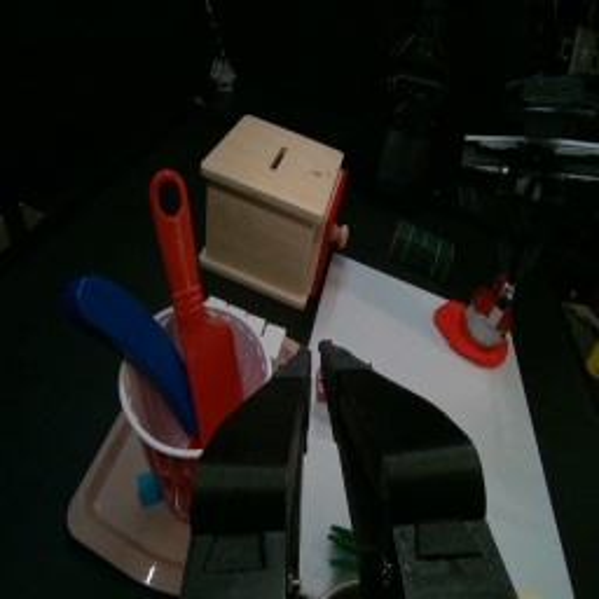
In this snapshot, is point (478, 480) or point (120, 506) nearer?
point (478, 480)

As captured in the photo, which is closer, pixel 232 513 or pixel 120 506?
pixel 232 513

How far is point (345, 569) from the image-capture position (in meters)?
0.32

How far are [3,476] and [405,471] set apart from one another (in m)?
0.39

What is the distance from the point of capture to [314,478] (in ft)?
1.21

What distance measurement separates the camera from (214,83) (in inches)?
34.43

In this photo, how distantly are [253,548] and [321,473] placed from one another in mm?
320

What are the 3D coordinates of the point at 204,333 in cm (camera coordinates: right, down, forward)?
(-7.6, 1.8, 28.8)

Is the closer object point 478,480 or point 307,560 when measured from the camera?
point 478,480

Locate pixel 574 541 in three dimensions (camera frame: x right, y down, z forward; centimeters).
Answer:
(28.4, 18.7, 37.9)

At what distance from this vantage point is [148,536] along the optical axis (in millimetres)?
313

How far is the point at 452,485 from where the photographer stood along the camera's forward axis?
0.233 ft

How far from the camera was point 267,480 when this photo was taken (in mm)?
71

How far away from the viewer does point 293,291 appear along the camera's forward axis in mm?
505

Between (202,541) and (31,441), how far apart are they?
1.206 ft

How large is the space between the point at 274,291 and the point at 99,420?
24.1 cm

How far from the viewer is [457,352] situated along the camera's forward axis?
0.50 meters
